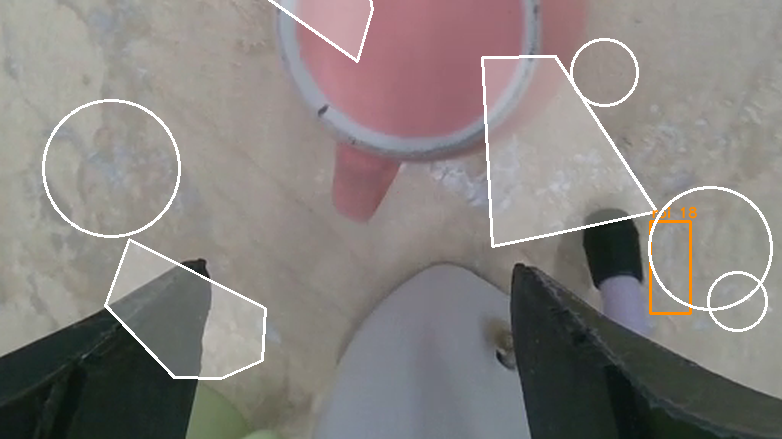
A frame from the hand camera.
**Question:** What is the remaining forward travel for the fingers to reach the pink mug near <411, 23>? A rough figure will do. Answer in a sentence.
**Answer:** The remaining forward travel before the fingers are even with the pink mug near <411, 23> is 29 mm.

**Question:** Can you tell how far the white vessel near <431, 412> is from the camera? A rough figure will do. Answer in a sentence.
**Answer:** From where the picture was taken, the white vessel near <431, 412> is about 200 mm away.

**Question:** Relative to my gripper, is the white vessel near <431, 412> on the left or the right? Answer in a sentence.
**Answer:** To reach the white vessel near <431, 412>, the hand has to go right.

